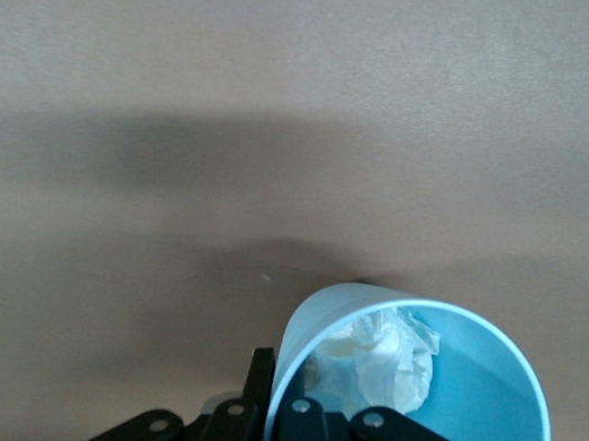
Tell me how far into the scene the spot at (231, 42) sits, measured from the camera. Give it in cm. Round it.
17 cm

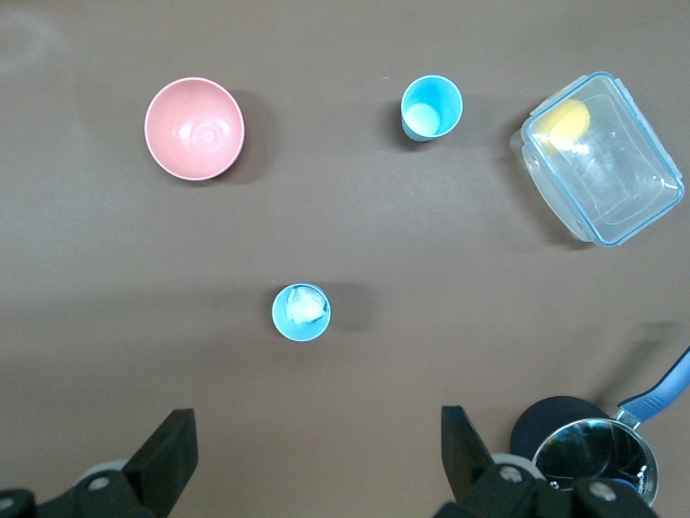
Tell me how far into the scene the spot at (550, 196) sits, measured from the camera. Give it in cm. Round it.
56 cm

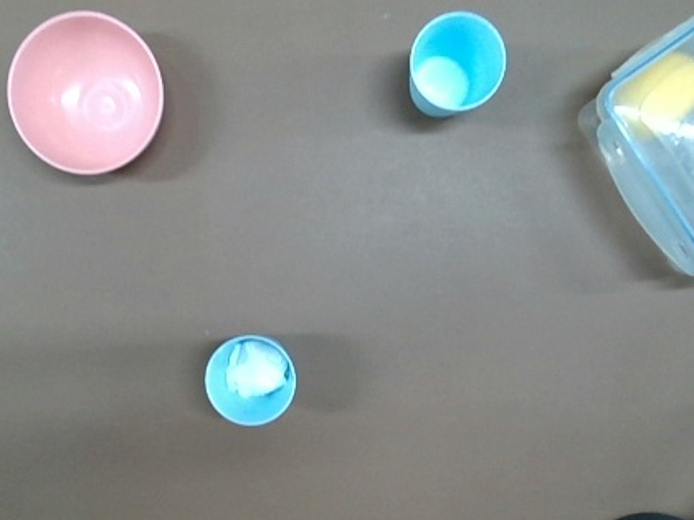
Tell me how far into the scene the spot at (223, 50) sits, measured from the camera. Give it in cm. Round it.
60 cm

